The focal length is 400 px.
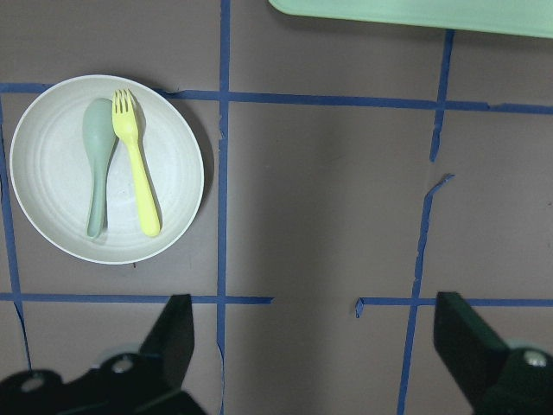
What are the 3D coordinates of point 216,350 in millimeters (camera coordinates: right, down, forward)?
(-84, 181, 507)

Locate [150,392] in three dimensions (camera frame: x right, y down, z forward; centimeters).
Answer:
(-2.8, 3.9, 8.5)

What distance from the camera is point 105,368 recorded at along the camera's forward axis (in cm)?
9.7

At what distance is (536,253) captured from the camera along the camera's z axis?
0.498 meters

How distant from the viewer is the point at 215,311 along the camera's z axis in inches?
19.47

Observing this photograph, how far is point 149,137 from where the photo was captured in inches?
17.31

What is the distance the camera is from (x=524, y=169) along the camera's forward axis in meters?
0.472

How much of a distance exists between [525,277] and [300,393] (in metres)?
0.323

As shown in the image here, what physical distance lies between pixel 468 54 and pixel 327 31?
15.6 centimetres

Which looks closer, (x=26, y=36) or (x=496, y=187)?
(x=26, y=36)

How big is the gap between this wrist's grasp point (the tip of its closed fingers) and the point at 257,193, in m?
0.311

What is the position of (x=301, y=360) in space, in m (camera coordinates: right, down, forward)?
(0.022, 0.196, 0.516)

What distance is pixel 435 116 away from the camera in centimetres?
45.1

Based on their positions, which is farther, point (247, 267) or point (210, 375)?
point (210, 375)

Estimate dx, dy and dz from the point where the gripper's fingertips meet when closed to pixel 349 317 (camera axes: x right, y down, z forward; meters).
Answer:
(0.071, 0.101, 0.346)

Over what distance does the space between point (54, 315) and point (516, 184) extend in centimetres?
57.2

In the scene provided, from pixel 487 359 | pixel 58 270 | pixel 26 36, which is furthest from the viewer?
pixel 58 270

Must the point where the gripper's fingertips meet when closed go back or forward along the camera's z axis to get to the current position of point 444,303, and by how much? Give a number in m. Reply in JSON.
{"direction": "back", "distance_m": 0.024}

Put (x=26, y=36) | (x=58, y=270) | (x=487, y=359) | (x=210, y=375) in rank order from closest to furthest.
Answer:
(x=487, y=359), (x=26, y=36), (x=58, y=270), (x=210, y=375)

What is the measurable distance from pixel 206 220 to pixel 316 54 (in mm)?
219

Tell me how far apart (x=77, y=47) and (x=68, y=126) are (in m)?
0.082

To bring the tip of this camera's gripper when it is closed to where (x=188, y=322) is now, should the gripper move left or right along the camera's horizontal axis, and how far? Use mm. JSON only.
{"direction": "left", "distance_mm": 44}

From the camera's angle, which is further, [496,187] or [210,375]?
[210,375]

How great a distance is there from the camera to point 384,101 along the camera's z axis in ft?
1.458

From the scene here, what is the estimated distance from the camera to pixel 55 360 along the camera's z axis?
19.64 inches

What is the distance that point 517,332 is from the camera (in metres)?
0.524

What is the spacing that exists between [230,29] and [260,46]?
35 mm
